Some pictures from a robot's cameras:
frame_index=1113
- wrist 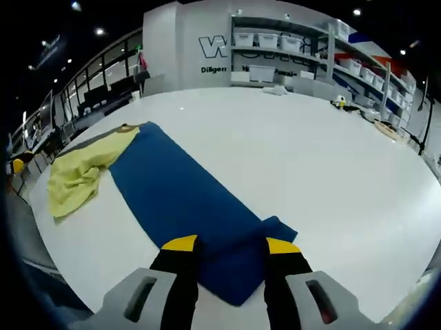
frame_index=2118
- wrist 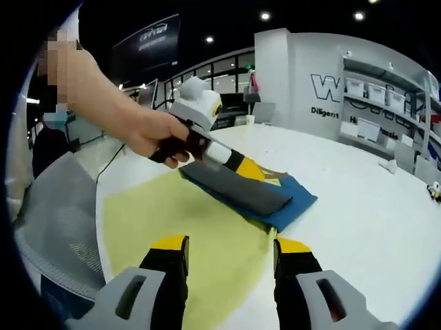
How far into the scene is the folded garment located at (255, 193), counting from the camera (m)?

I'd estimate 0.308 m.

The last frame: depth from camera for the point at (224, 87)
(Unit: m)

It's 3.891 m away.

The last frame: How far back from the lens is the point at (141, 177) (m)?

Looks like 0.385 m.

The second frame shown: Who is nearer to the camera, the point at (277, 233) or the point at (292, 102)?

The point at (277, 233) is the nearer one.

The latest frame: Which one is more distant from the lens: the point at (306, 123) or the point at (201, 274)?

The point at (306, 123) is farther.

